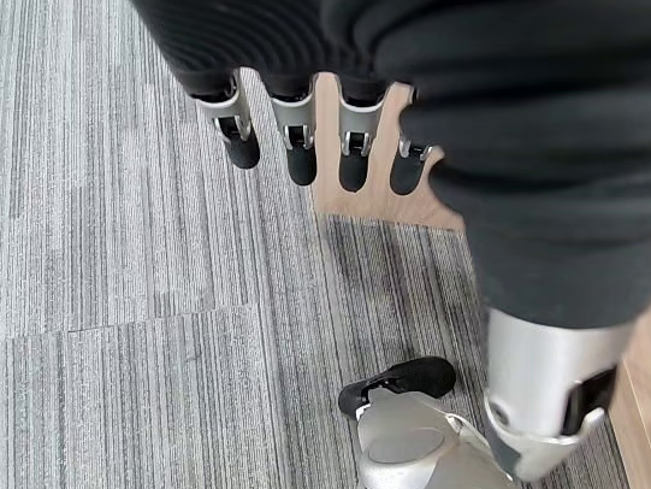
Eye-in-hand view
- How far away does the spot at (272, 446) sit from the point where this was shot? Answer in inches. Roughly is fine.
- 22 inches, roughly.
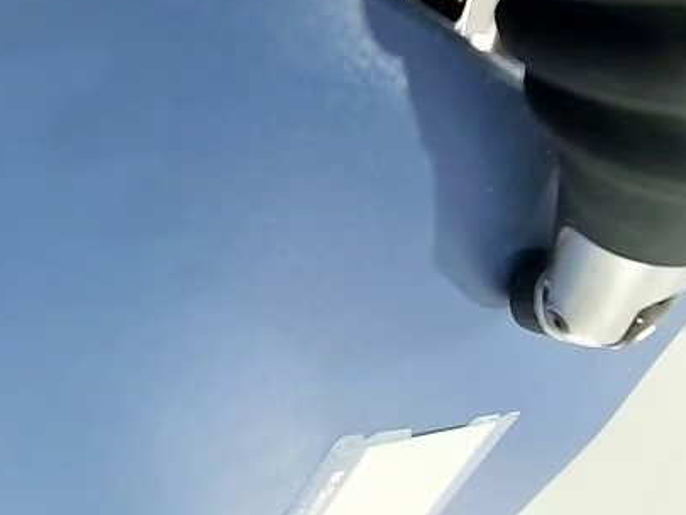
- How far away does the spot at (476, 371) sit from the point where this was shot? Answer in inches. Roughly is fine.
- 6 inches, roughly.
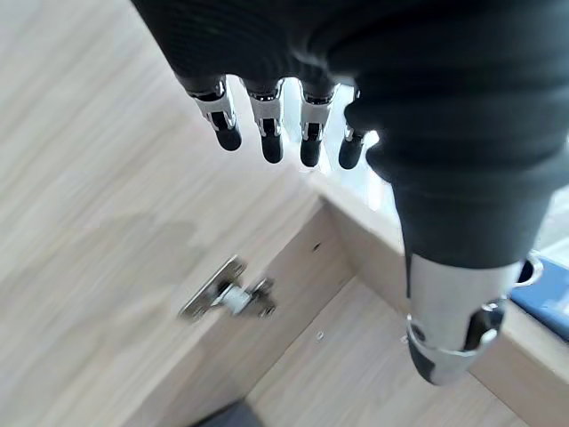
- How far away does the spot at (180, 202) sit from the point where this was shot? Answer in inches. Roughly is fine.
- 7 inches, roughly.
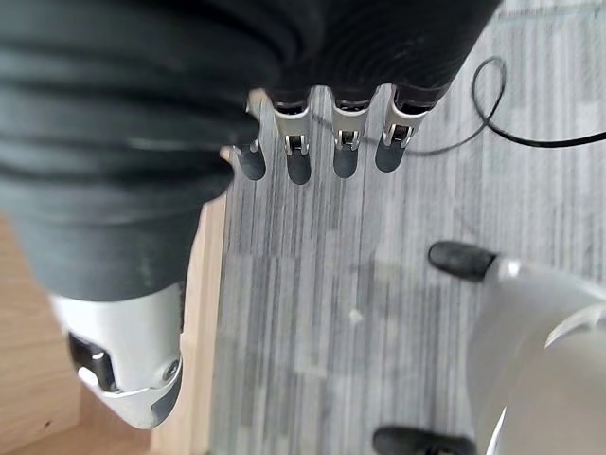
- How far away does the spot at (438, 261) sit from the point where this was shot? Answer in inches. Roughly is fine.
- 23 inches, roughly.
